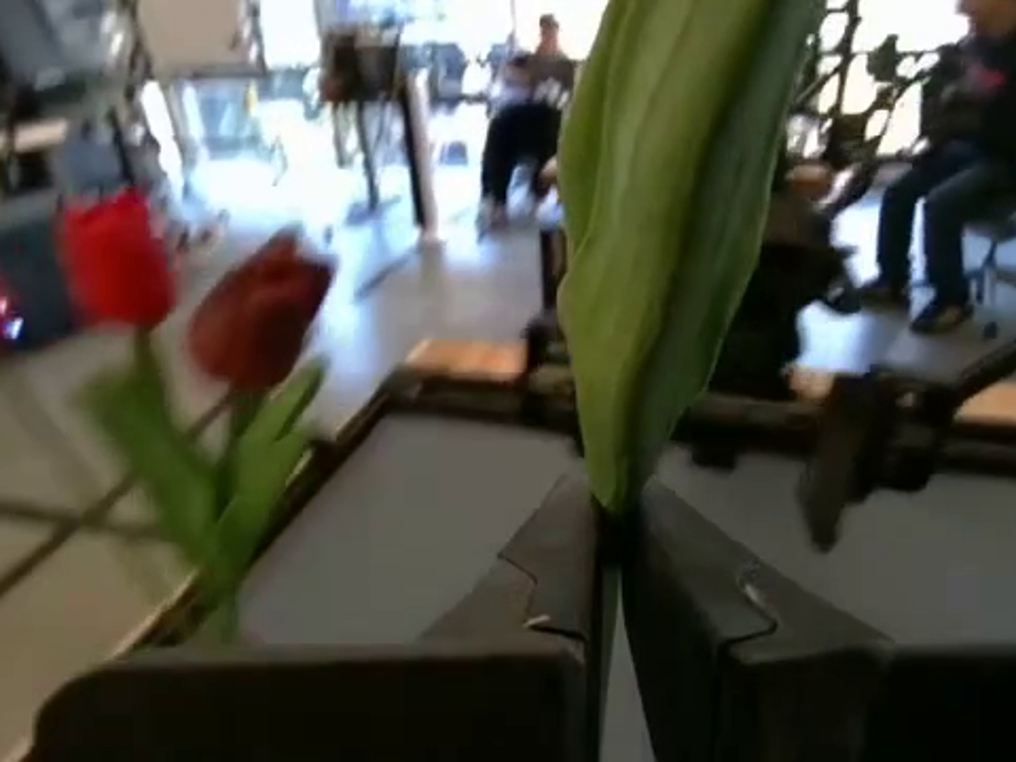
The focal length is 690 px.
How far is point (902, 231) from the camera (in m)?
2.732
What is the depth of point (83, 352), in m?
2.859
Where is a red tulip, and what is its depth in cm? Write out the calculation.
Pixel: (113, 252)
Edges: (101, 203), (134, 327)
Size in the image = √((134 - 101)² + (327 - 203)²) = 128 px
True size ≈ 4.3 cm
Depth = focal length · true size / size in the image = 690 · 4.3 / 128 = 23.2 cm
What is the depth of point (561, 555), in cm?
7.5
